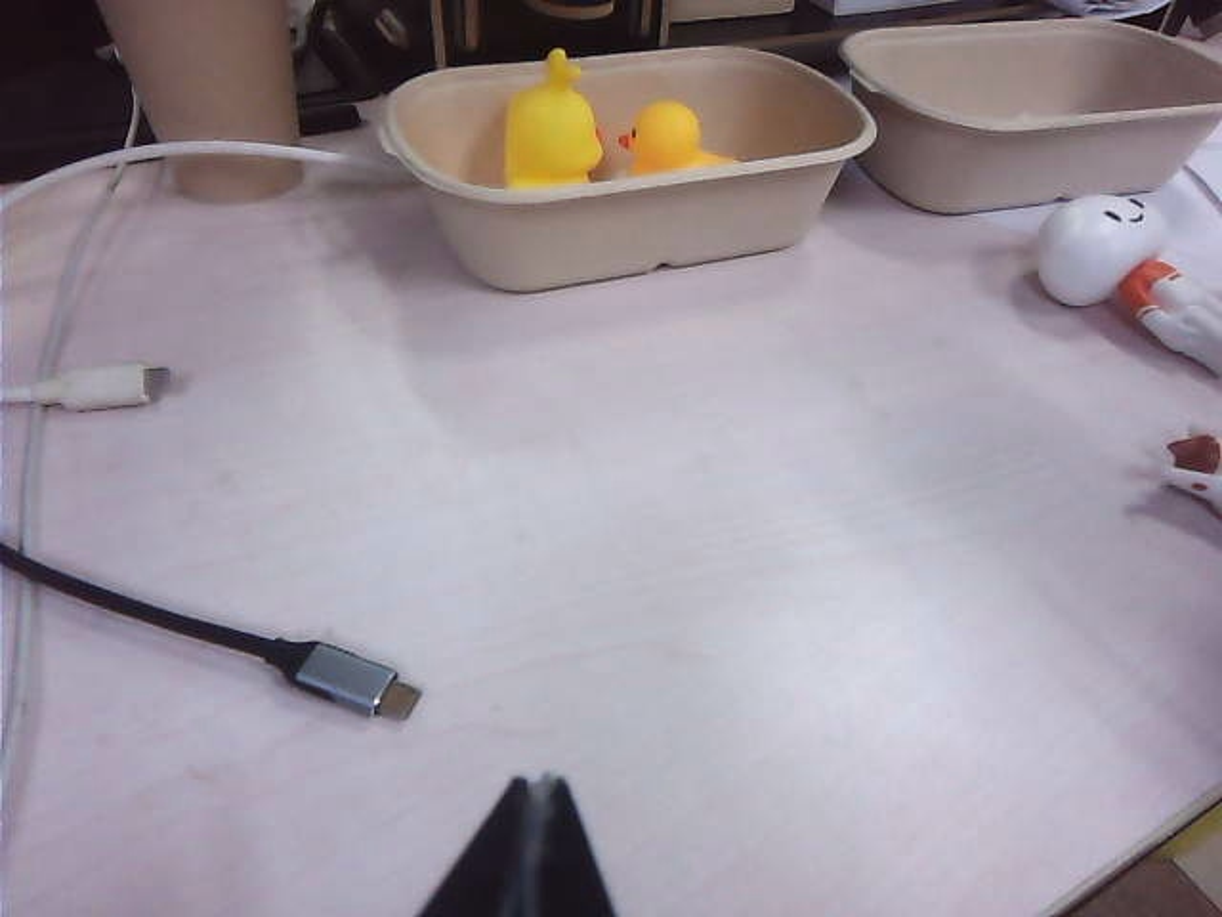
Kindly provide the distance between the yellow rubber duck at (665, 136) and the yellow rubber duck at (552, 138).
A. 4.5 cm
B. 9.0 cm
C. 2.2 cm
A.
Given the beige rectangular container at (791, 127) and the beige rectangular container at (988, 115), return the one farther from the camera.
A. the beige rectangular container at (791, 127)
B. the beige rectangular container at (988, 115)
B.
